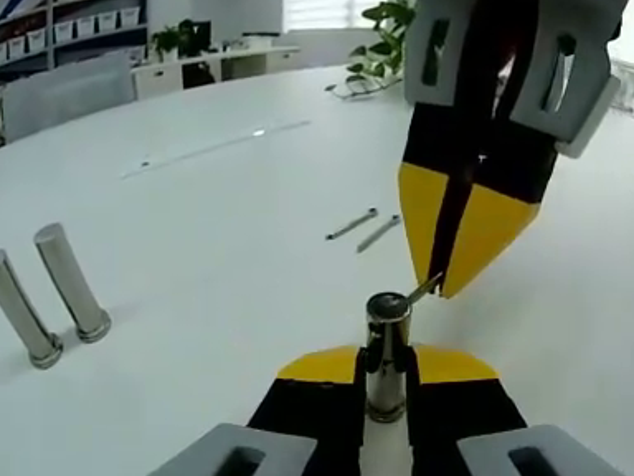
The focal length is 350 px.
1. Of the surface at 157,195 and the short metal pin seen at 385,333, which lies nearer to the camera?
short metal pin seen at 385,333
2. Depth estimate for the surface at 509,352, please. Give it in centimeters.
14.9
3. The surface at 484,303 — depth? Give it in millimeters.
180
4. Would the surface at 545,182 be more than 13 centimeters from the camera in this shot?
Nope.
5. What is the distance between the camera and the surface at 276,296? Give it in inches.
7.8
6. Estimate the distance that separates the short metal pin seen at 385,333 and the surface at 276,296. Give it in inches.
4.1
